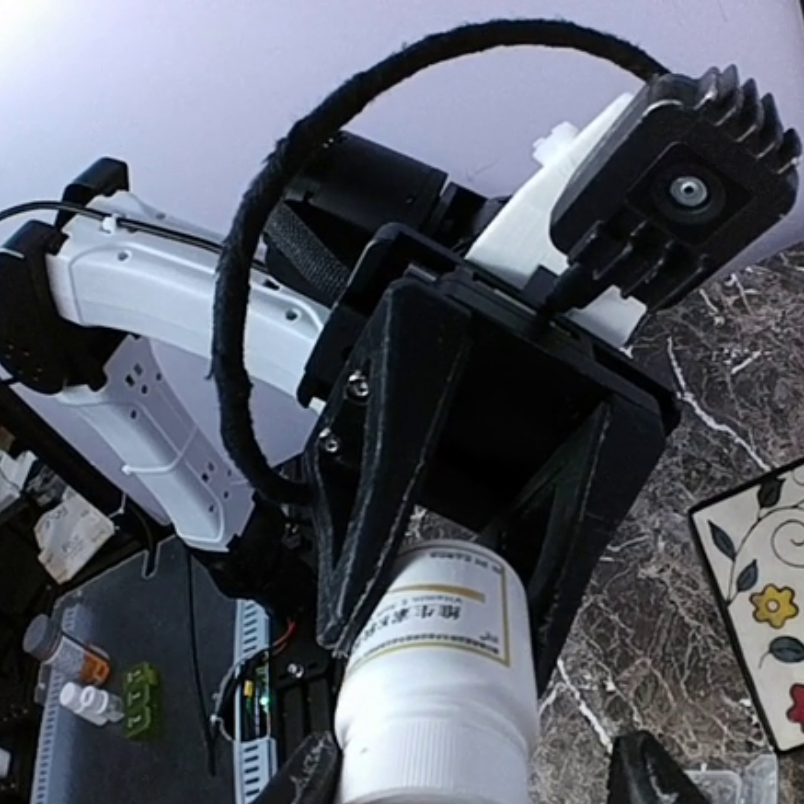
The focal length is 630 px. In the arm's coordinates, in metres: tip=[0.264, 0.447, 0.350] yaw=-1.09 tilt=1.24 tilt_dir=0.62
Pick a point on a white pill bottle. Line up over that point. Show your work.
White pill bottle: pixel (435, 712)
Spot straight below the gripper: (480, 762)
Error right in the image ≈ 0.001 m
Error up in the image ≈ 0.002 m
Image right, in the arm's axes = (cos(yaw), sin(yaw)) = (cos(-1.09), sin(-1.09)) = (0.462, -0.887)
Image up, in the arm's axes = (-sin(yaw), cos(yaw)) = (0.887, 0.462)
Move = error right · image right + error up · image up = 0.001 · (0.462, -0.887) + 0.002 · (0.887, 0.462) = (0.002, 0.000) m
New position = tip + move = (0.264, 0.447) + (0.002, 0.000) = (0.266, 0.447) m
Distance to move = √(0.002² + 0.000²) = 0.002 m
Lined up before the move (within 0.02 m)? 0.002 < 0.02, so yes
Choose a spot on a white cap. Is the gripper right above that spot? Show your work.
White cap: pixel (431, 801)
Spot straight below the gripper: (480, 762)
Error right in the image ≈ 0.002 m
Error up in the image ≈ -0.011 m
Image right, in the arm's axes = (cos(yaw), sin(yaw)) = (cos(-1.09), sin(-1.09)) = (0.462, -0.887)
Image up, in the arm's axes = (-sin(yaw), cos(yaw)) = (0.887, 0.462)
Move = error right · image right + error up · image up = 0.002 · (0.462, -0.887) + (-0.011) · (0.887, 0.462) = (-0.009, -0.007) m
New position = tip + move = (0.264, 0.447) + (-0.009, -0.007) = (0.255, 0.440) m
Distance to move = √((-0.009)² + (-0.007)²) = 0.011 m
Lined up (within 0.02 m)? 0.011 < 0.02, so yes
